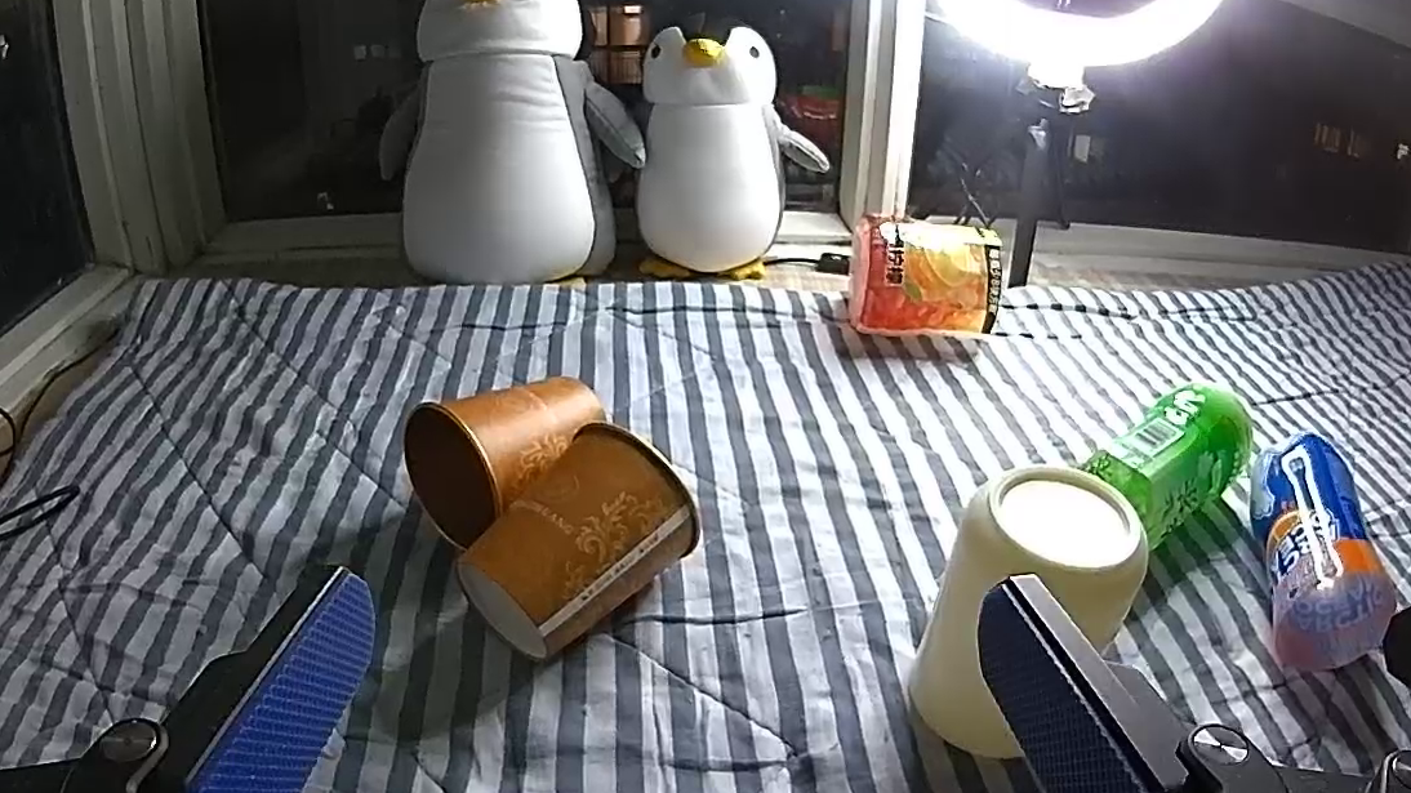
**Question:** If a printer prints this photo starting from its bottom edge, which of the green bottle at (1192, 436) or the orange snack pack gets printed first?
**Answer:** the green bottle

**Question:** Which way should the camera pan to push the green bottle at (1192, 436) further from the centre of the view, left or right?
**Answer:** left

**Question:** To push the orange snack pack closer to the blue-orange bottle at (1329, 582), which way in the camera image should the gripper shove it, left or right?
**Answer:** right

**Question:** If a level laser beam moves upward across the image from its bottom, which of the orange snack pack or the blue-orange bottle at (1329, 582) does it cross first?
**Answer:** the blue-orange bottle

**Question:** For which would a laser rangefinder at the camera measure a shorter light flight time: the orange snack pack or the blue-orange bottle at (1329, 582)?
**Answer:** the blue-orange bottle

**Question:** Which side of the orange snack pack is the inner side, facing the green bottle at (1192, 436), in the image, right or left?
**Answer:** right

